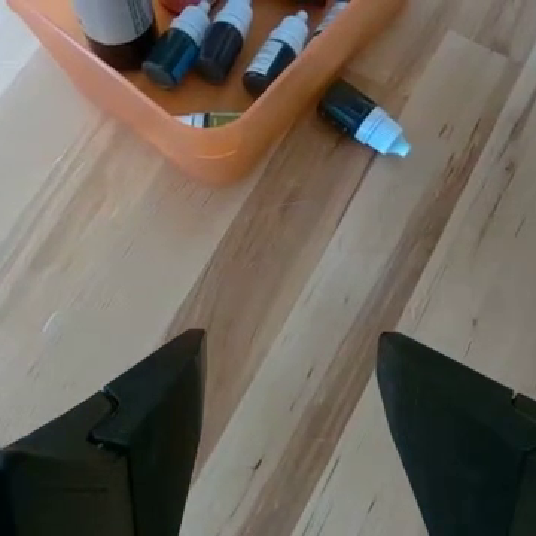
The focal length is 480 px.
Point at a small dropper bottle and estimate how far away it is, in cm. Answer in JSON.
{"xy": [168, 61], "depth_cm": 22.6}
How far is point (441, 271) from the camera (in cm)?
22.4
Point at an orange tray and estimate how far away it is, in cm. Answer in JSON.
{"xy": [215, 154], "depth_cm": 18.9}
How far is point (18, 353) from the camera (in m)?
0.211
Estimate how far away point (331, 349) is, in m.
0.214
